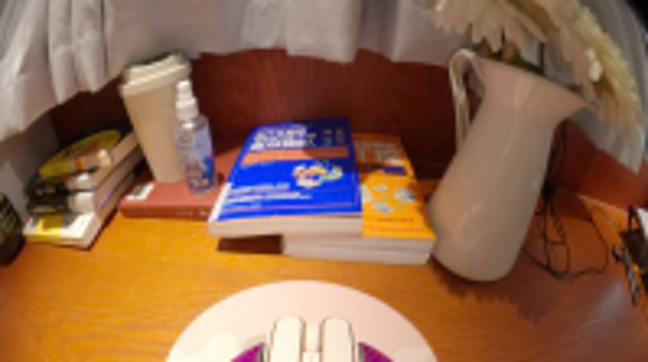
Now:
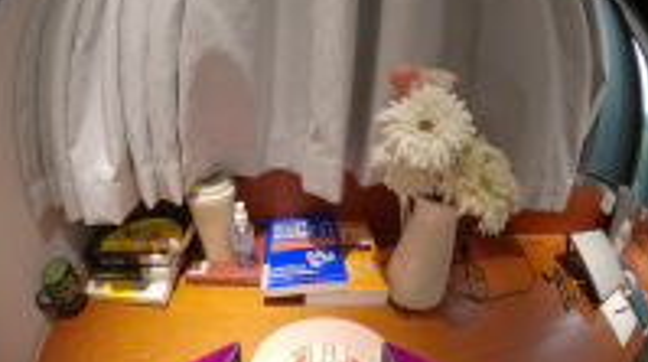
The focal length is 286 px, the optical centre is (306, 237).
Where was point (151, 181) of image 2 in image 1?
[65, 66]
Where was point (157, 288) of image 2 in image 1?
[81, 222]
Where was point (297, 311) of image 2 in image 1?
[270, 266]
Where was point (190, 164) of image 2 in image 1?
[115, 34]
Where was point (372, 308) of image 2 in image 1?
[403, 270]
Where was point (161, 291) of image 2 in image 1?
[83, 226]
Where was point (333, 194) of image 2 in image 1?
[336, 43]
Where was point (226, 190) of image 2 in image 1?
[168, 69]
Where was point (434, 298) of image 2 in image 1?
[506, 263]
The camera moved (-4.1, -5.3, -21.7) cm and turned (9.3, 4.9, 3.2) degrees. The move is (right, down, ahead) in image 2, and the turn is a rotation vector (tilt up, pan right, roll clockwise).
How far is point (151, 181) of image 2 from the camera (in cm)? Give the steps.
Same point in image 1: (65, 66)
Lens distortion: too large to triangulate
Estimated depth ≈ 38.2 cm
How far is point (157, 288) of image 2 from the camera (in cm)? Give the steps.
Same point in image 1: (81, 222)
Lens distortion: too large to triangulate
Estimated depth ≈ 47.7 cm
